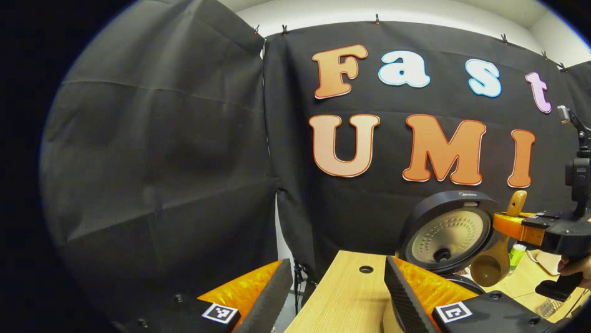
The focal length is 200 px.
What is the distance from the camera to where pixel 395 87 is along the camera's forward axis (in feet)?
2.449

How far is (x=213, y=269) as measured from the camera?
62.1 cm

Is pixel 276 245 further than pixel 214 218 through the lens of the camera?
Yes

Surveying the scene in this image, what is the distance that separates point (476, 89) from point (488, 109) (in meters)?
0.122

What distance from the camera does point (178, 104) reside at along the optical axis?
1.852 feet

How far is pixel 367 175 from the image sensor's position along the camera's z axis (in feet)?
2.676

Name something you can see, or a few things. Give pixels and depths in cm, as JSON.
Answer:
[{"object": "rice cooker", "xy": [448, 241], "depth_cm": 29.1}]

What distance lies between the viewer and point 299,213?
1.041 meters

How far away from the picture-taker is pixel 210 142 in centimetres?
69.9

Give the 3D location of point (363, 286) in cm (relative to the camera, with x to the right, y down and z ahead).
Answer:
(21.0, 46.5, 53.4)

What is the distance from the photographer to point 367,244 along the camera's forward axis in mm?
825

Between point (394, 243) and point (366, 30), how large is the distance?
4.090ft

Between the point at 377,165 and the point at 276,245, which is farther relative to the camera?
the point at 276,245

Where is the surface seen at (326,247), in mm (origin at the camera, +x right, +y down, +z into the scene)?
(155, 509, 1016)

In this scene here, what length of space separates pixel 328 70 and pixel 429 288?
1.027 metres

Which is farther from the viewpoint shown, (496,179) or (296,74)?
(296,74)

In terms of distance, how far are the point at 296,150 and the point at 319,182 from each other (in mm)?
221

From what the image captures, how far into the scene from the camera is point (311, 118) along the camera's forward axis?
93.2cm
